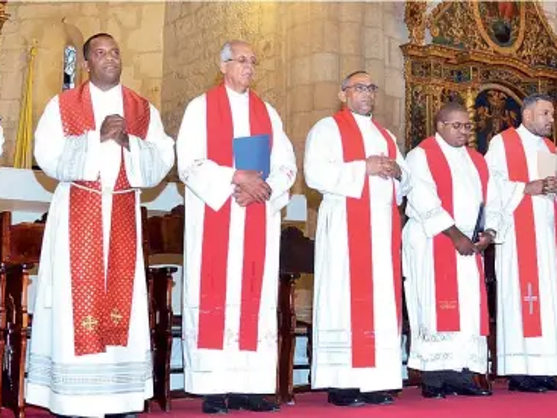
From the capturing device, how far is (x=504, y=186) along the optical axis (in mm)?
5972

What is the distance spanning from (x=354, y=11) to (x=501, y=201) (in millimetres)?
4922

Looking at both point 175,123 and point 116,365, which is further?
point 175,123

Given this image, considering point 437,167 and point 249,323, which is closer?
point 249,323

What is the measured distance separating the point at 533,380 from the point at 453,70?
6222 mm

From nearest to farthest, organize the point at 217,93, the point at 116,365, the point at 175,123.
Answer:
the point at 116,365 → the point at 217,93 → the point at 175,123

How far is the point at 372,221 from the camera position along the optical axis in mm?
5133

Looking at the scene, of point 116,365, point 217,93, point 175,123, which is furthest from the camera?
point 175,123

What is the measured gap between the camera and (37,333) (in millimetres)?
4257

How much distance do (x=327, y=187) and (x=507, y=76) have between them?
24.4ft

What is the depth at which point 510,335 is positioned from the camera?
574 centimetres

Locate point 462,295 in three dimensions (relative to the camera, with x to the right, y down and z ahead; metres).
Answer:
(1.03, 0.48, 5.45)

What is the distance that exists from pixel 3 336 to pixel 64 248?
1.66 ft

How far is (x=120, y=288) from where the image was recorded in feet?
14.1

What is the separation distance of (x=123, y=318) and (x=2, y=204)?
3492 mm

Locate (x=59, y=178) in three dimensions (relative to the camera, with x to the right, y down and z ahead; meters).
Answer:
(-0.96, -0.13, 4.28)

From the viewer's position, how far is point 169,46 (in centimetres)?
1331

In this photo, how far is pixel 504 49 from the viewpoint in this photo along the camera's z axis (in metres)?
11.9

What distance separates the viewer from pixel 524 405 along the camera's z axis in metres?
4.82

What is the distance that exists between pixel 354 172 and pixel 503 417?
4.92 ft

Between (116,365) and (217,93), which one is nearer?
(116,365)

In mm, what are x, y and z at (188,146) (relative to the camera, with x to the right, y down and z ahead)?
(-445, -309, 4829)

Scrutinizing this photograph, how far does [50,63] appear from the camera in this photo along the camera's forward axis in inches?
514
